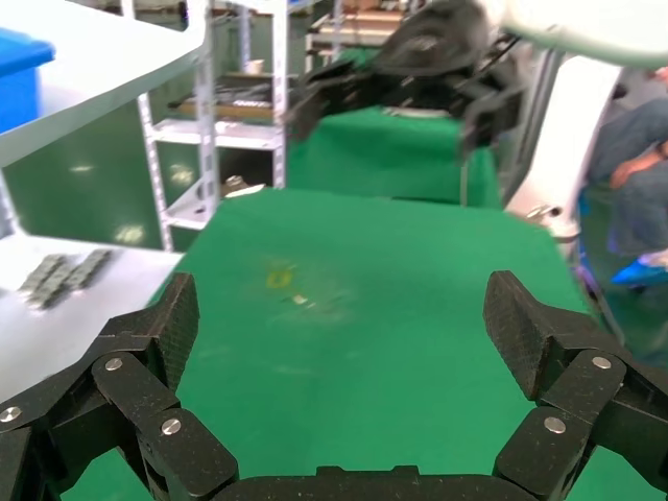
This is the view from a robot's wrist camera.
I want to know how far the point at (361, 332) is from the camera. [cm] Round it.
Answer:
about 56cm
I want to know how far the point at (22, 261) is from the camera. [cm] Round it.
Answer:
about 79cm
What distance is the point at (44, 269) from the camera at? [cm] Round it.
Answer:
about 75cm
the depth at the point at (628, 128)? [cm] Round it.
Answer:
about 191cm
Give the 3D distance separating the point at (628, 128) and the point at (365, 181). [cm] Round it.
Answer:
about 128cm
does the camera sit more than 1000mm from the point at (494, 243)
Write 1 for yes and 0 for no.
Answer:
0
